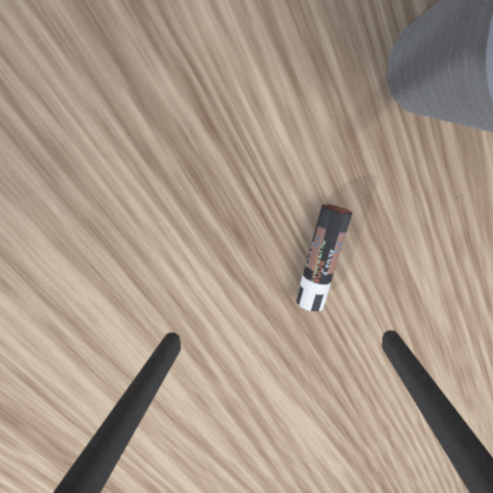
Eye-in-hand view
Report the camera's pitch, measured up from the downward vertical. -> approximately 23 degrees
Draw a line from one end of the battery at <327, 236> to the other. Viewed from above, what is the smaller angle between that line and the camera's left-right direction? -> approximately 80 degrees
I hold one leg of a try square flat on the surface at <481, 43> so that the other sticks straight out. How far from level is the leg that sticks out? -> approximately 7 degrees
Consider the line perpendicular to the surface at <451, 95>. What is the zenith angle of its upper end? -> approximately 83 degrees
